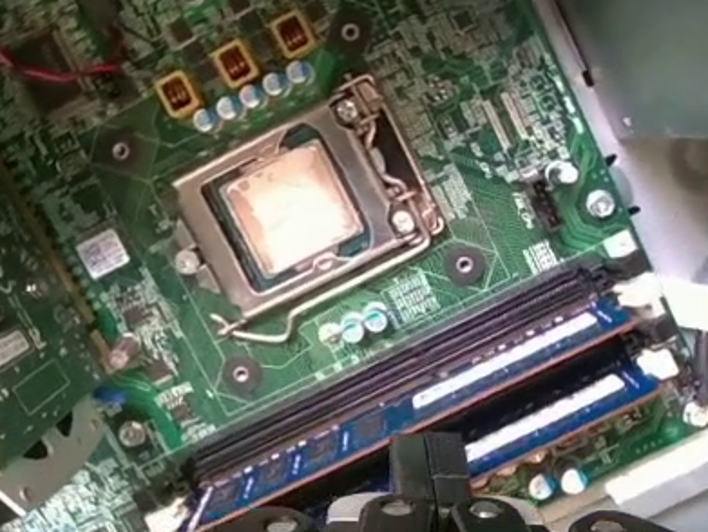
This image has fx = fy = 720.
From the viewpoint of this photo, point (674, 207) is 218 millimeters away.
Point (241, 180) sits 205 millimeters from the camera.
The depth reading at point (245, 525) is 108 millimeters.
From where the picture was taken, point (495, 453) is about 194 millimeters away.
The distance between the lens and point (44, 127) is 209 millimeters.
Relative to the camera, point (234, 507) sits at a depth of 191 millimeters.
